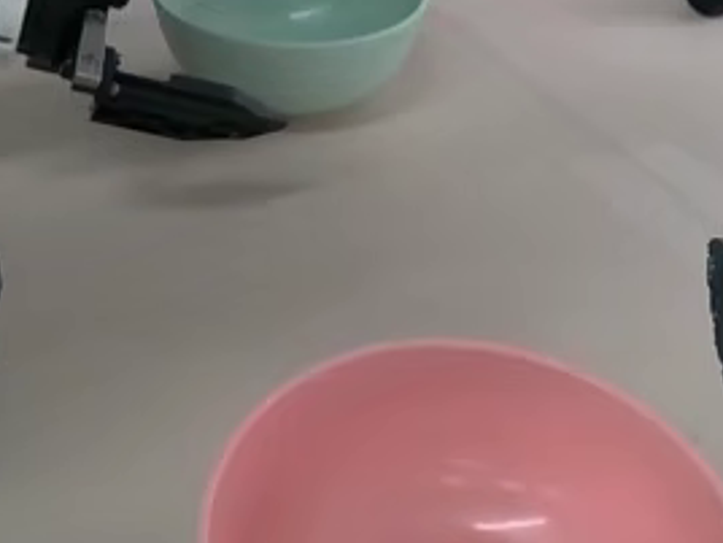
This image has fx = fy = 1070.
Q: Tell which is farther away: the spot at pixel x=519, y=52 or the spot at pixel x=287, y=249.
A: I'd go with the spot at pixel x=519, y=52.
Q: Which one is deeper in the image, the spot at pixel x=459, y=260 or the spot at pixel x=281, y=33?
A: Looks like the spot at pixel x=281, y=33.
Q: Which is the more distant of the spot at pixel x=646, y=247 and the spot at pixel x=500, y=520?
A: Farther: the spot at pixel x=646, y=247
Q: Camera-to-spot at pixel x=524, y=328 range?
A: Looks like 39.4 centimeters.
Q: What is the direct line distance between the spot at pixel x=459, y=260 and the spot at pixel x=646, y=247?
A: Just about 7.8 centimeters.
